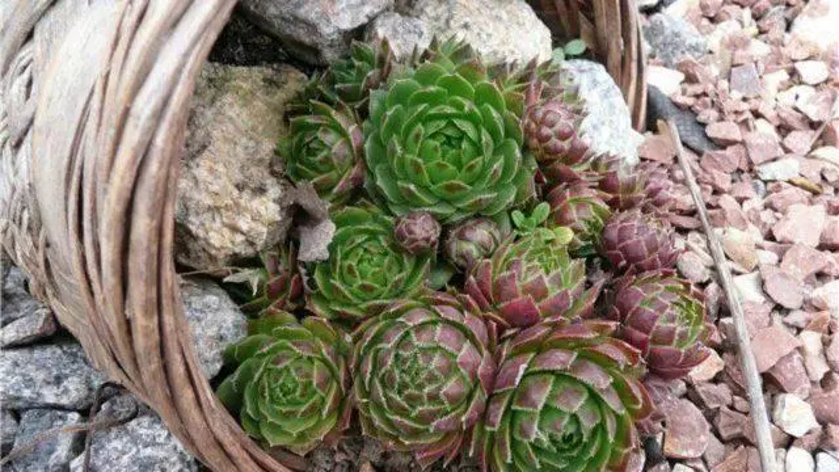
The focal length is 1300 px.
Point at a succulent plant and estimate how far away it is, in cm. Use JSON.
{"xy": [446, 140], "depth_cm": 63.5}
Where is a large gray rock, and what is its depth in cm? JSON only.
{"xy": [234, 165], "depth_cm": 64.6}
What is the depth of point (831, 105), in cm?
83.3
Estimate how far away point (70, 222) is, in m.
0.54
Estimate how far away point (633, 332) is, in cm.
62.7
